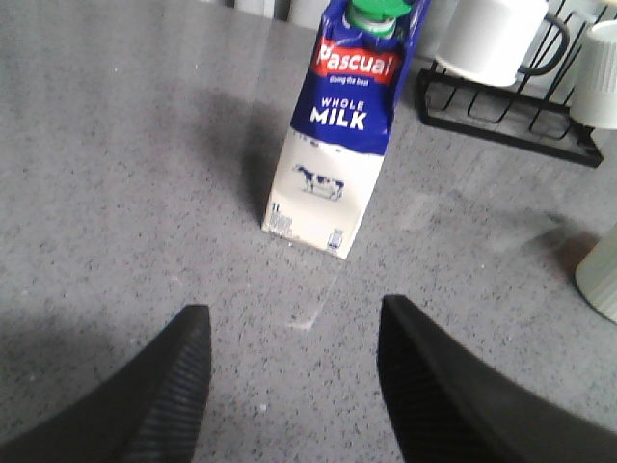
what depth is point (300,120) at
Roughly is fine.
about 31 cm
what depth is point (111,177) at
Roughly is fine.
about 40 cm
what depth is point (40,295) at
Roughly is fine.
about 31 cm
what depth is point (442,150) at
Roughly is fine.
about 54 cm
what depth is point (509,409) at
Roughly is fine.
about 7 cm
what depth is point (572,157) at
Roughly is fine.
about 59 cm
